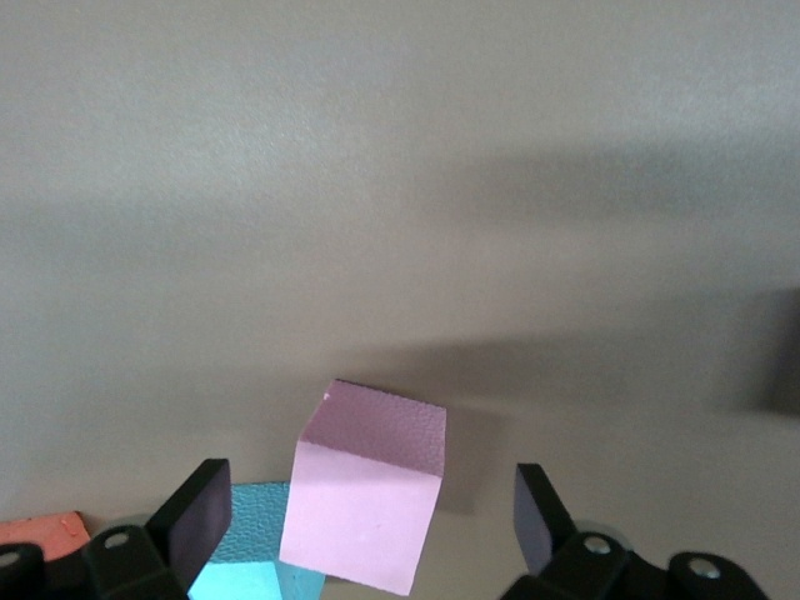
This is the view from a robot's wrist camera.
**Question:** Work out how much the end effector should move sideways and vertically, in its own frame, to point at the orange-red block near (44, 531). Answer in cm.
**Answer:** left by 19.4, down by 7.5

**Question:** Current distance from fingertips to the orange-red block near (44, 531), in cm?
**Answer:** 23.1

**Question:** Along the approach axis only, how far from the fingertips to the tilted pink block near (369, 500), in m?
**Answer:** 0.030

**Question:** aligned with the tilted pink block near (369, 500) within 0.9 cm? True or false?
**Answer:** False.

